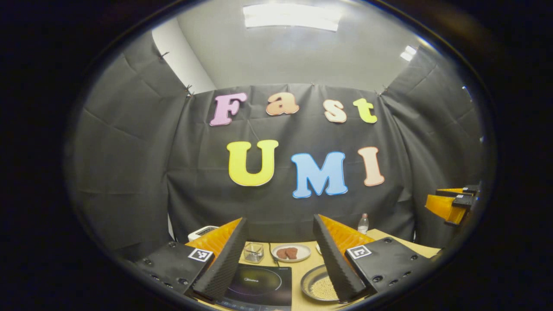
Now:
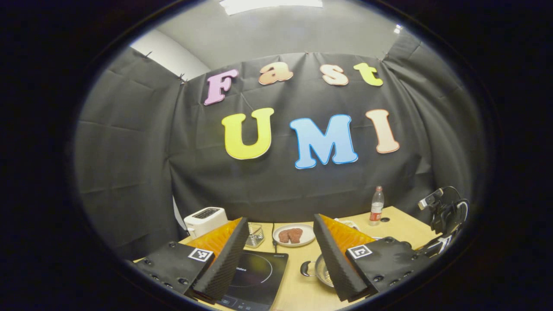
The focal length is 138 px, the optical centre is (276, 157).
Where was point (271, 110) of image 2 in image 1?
[276, 143]
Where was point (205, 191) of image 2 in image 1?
[203, 210]
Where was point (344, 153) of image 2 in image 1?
[335, 186]
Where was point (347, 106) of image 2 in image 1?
[342, 143]
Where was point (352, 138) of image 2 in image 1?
[344, 173]
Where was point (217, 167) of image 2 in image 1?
[219, 189]
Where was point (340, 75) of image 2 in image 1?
[340, 111]
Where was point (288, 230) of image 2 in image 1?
[285, 248]
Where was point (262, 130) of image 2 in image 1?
[266, 161]
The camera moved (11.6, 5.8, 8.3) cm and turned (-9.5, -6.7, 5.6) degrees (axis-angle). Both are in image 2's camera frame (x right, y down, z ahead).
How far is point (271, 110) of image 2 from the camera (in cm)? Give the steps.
Same point in image 1: (276, 143)
Lens distortion: too large to triangulate
Depth ≈ 81.2 cm
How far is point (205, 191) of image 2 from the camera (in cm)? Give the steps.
Same point in image 1: (203, 210)
Lens distortion: too large to triangulate
Depth ≈ 83.6 cm
